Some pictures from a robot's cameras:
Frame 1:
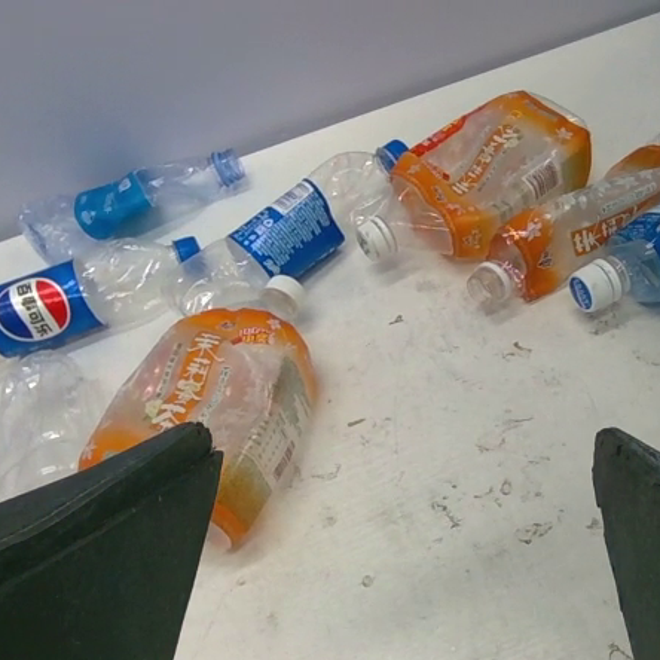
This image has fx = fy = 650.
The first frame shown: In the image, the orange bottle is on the right.
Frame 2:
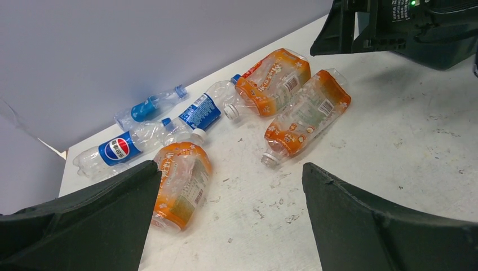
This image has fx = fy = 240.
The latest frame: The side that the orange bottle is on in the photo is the right.
